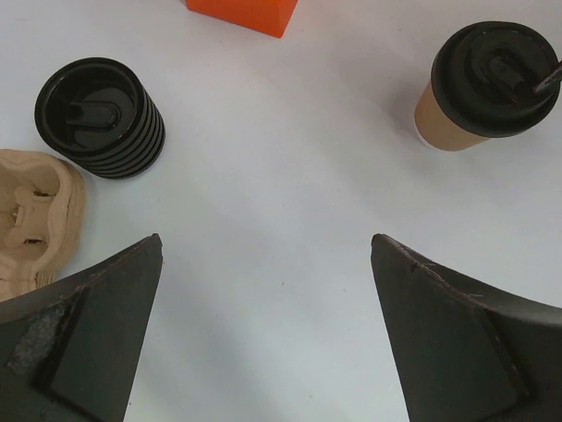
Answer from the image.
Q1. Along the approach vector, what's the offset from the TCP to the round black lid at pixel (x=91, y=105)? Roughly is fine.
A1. 18 cm.

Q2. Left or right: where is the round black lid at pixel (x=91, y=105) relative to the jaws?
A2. Left.

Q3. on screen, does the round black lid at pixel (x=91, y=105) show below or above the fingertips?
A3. Above.

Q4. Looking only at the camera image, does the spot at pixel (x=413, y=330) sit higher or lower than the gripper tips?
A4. Lower.

